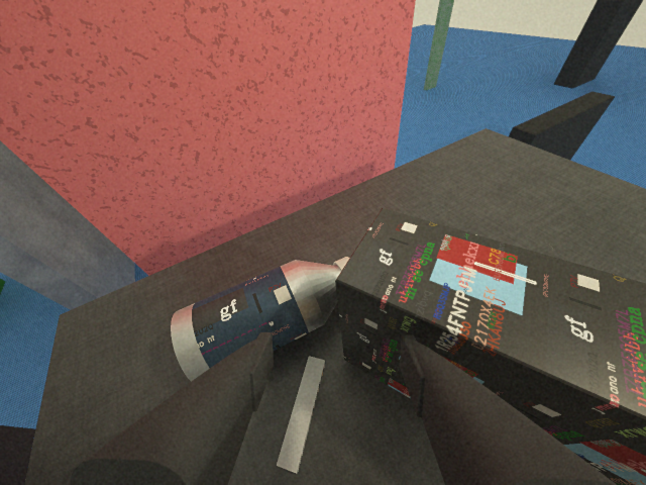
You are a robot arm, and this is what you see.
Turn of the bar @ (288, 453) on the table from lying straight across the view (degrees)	74
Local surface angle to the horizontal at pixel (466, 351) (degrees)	90
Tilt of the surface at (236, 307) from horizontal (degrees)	8
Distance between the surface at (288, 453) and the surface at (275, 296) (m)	0.107
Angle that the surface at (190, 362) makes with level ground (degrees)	48
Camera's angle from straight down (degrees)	42
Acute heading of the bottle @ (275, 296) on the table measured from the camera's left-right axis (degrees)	26
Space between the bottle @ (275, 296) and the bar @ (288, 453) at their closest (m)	0.018
